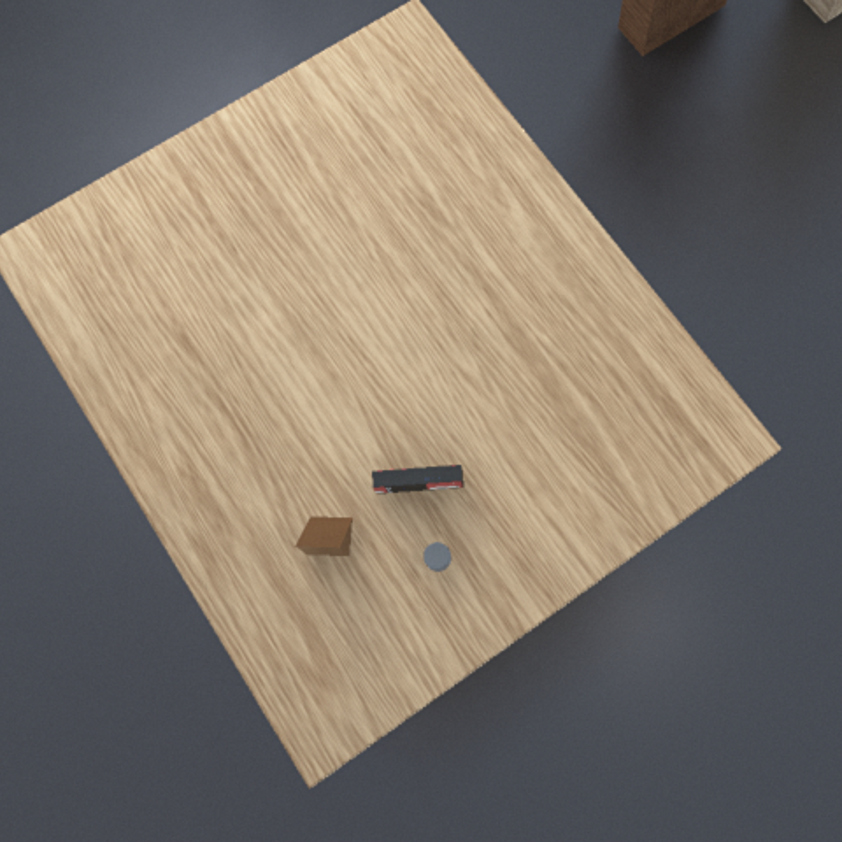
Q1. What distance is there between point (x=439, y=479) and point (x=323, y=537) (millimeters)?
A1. 143

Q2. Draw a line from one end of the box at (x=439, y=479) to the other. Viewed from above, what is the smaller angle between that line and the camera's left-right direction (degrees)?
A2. 3

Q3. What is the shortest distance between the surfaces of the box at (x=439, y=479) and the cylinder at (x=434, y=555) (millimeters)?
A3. 65

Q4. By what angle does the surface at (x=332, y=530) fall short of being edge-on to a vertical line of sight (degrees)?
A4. 35

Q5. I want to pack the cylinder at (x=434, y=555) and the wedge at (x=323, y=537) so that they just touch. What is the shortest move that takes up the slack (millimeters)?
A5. 86

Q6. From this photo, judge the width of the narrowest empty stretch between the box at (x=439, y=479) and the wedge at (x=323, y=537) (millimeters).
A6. 39

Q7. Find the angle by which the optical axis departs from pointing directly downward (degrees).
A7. 17

